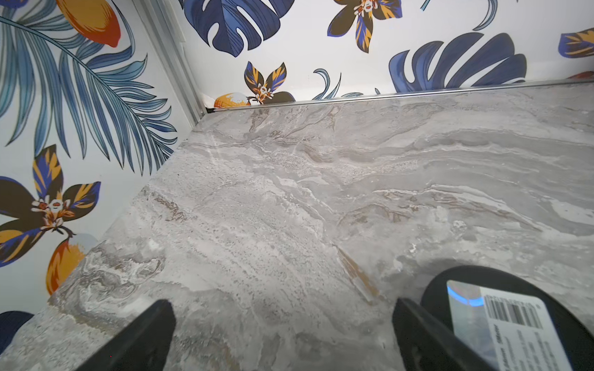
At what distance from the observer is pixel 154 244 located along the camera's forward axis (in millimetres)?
246

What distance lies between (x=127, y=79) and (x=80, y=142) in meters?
0.116

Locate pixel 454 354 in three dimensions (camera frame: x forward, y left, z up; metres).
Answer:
(0.069, -0.044, -0.045)

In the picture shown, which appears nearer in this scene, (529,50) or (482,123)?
(482,123)

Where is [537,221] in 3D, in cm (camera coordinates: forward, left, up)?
(20.4, -19.6, -2.8)

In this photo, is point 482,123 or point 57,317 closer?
point 57,317

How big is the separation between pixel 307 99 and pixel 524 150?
319mm

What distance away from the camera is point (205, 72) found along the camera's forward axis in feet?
1.459

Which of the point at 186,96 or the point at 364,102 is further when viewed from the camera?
the point at 186,96

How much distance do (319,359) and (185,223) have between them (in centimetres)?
18.8

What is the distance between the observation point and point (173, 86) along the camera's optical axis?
0.418 m

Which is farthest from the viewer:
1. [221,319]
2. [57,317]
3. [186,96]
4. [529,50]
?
[186,96]

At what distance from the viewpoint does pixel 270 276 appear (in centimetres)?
20.3

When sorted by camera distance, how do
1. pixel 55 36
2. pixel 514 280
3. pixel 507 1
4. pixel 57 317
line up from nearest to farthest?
1. pixel 514 280
2. pixel 57 317
3. pixel 55 36
4. pixel 507 1

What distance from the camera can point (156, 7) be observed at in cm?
36.6

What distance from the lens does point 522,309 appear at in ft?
0.477

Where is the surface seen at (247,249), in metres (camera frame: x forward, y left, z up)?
(0.225, 0.049, -0.058)

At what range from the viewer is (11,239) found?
216 millimetres

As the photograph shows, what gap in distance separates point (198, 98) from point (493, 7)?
492 mm

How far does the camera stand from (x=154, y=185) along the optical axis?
317 mm

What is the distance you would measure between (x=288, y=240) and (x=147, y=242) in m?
0.159

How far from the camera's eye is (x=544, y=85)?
13.58 inches

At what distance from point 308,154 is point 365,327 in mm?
201
